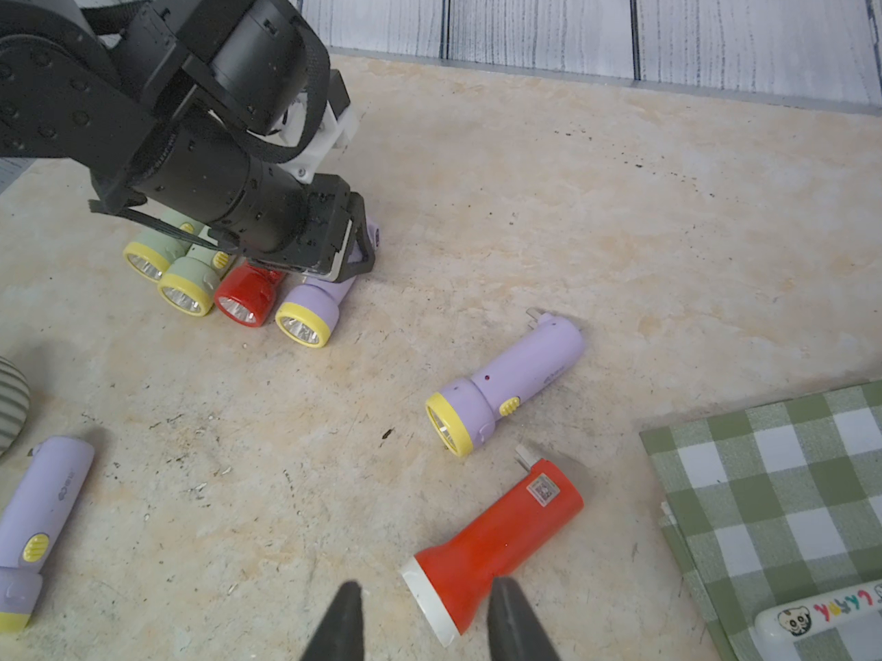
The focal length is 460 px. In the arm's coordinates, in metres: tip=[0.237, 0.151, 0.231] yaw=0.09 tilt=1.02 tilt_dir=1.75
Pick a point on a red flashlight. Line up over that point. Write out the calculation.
Red flashlight: pixel (248, 290)
Where the gripper would land: (484, 617)
Error right in the picture: about -0.183 m
Error up in the picture: about 0.218 m
Picture right, in the arm's axes = (cos(yaw), sin(yaw)) = (cos(0.09), sin(0.09)) = (0.996, 0.090)
Picture up, in the arm's axes = (-sin(yaw), cos(yaw)) = (-0.090, 0.996)
Move = error right * picture right + error up * picture up = -0.183 * (0.996, 0.090) + 0.218 * (-0.090, 0.996) = (-0.202, 0.201) m
Target = tip + move = (0.237, 0.151) + (-0.202, 0.201) = (0.035, 0.352) m
Length of the move = sqrt((-0.202)^2 + 0.201^2) = 0.285 m
Lined up before moving (within 0.02 m)? 0.285 >= 0.02, so no
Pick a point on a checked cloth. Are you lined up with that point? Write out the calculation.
Checked cloth: pixel (833, 490)
Where the gripper would land: (484, 617)
Error right in the picture: about 0.207 m
Error up in the picture: about 0.061 m
Picture right, in the arm's axes = (cos(yaw), sin(yaw)) = (cos(0.09), sin(0.09)) = (0.996, 0.090)
Picture up, in the arm's axes = (-sin(yaw), cos(yaw)) = (-0.090, 0.996)
Move = error right * picture right + error up * picture up = 0.207 * (0.996, 0.090) + 0.061 * (-0.090, 0.996) = (0.201, 0.079) m
Target = tip + move = (0.237, 0.151) + (0.201, 0.079) = (0.438, 0.230) m
Length of the move = sqrt(0.201^2 + 0.079^2) = 0.216 m
Lined up (within 0.02 m)? 0.216 >= 0.02, so no
